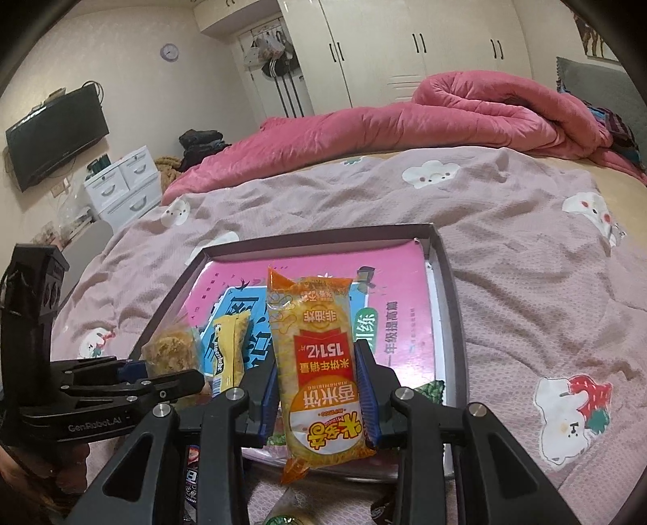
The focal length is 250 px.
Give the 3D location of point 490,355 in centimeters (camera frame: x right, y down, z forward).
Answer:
(12.7, 5.5, 14.9)

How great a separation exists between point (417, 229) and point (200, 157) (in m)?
2.060

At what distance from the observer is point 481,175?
30.0cm

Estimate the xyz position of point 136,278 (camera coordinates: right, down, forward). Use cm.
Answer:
(-33.7, -0.7, 36.4)

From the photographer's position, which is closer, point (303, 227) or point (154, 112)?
point (303, 227)

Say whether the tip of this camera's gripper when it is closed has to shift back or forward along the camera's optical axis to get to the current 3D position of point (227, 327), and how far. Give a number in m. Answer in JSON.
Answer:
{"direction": "forward", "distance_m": 0.068}

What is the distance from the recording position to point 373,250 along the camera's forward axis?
265 millimetres

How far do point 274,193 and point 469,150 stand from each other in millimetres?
369

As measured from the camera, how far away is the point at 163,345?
6.29 inches

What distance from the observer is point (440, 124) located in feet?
1.582

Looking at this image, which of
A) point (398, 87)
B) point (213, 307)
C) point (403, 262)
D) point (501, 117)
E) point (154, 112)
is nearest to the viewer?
point (403, 262)

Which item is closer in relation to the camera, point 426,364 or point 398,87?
point 426,364

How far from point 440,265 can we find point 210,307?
0.823ft

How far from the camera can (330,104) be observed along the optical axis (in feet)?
6.703

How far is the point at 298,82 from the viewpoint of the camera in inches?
92.85

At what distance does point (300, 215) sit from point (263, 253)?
0.094 m

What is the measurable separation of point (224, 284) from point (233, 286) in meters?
0.016

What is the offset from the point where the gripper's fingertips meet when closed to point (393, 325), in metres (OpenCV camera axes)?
(0.058, -0.002, 0.065)

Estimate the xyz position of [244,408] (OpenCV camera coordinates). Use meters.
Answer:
(-0.026, 0.043, 0.074)

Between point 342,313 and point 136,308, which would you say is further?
point 136,308

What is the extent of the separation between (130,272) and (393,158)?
0.549 metres

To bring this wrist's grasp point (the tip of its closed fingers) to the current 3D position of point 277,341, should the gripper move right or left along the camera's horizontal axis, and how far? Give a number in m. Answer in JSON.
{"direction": "left", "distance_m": 0.019}

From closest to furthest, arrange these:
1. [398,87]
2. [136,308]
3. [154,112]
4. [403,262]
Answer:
[403,262] → [136,308] → [154,112] → [398,87]

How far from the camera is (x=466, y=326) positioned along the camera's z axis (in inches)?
6.79

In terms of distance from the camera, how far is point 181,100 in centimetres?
163.3

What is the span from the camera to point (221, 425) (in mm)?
61

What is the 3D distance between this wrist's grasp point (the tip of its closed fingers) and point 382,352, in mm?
71
